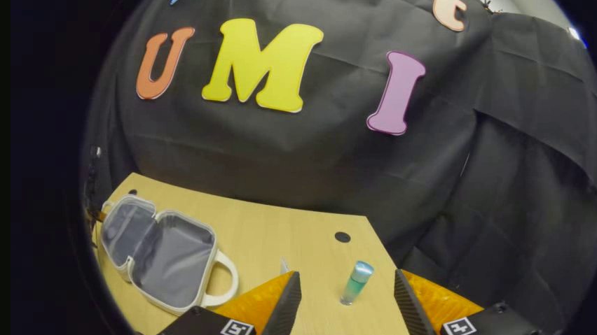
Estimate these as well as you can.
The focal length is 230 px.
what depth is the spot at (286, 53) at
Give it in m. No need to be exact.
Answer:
Approximately 0.57 meters.
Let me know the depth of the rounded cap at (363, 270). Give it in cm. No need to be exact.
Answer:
That's 36 centimeters.
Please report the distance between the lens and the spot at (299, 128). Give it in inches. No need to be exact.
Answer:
The camera is 26 inches from the spot at (299, 128).
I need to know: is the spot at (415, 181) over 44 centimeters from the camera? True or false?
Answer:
true
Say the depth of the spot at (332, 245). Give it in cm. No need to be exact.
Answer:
Roughly 63 centimeters from the viewpoint.
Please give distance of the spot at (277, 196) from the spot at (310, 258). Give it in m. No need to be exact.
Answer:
The distance is about 0.29 meters.
